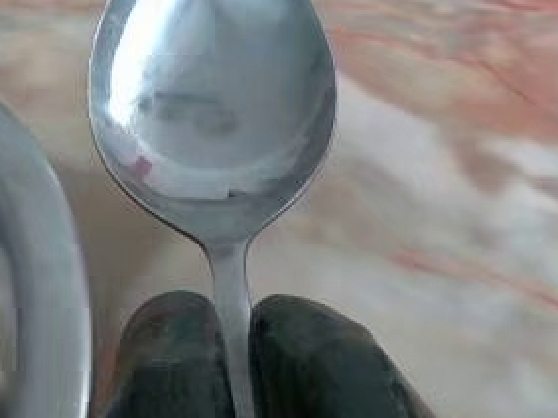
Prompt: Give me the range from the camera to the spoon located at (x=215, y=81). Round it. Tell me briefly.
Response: The distance between the lens and the spoon located at (x=215, y=81) is 5in.

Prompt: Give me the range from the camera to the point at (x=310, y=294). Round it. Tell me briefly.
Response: The distance between the lens and the point at (x=310, y=294) is 6in.

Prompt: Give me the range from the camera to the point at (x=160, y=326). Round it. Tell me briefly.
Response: The distance between the lens and the point at (x=160, y=326) is 4in.

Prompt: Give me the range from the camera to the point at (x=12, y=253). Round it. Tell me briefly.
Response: The distance between the lens and the point at (x=12, y=253) is 4in.

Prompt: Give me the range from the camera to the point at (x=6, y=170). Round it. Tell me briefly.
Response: The distance between the lens and the point at (x=6, y=170) is 4in.

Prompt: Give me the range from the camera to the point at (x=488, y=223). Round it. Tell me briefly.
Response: The distance between the lens and the point at (x=488, y=223) is 7in.

